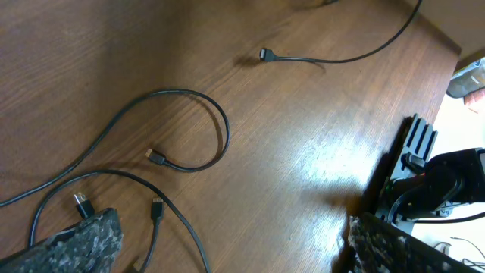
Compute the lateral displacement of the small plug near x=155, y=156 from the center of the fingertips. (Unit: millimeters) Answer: 120 to the left
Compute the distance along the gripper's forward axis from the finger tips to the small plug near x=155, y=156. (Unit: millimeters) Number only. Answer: 221
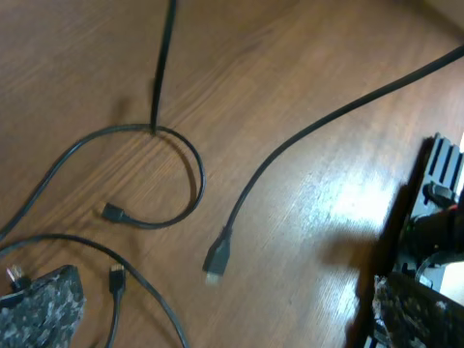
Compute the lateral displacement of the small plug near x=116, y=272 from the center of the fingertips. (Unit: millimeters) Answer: 124 to the left
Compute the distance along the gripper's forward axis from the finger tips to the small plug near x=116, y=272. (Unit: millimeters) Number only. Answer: 171
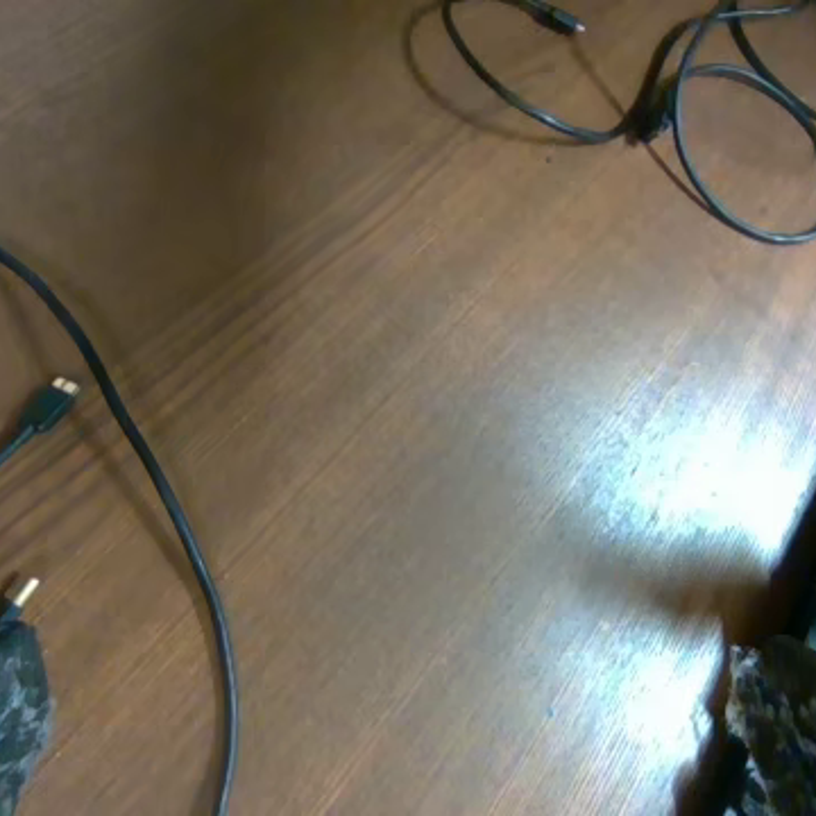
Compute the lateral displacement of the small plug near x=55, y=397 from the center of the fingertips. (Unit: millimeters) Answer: 165 to the left
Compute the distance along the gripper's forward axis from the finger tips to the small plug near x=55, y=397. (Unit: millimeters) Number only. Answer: 236
